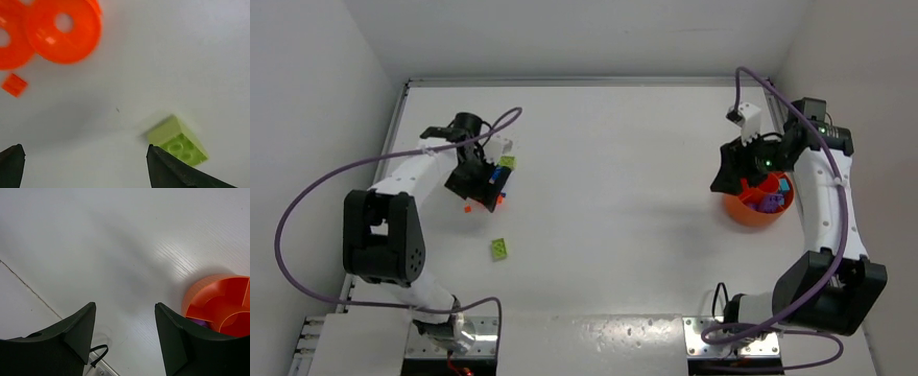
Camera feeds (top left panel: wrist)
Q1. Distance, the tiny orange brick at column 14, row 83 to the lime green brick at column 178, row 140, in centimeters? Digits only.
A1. 14.2

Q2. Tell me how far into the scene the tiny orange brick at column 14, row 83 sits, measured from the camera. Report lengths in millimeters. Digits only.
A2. 200

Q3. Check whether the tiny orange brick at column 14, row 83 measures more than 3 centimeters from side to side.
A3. no

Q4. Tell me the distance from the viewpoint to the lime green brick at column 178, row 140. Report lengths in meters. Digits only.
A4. 0.213

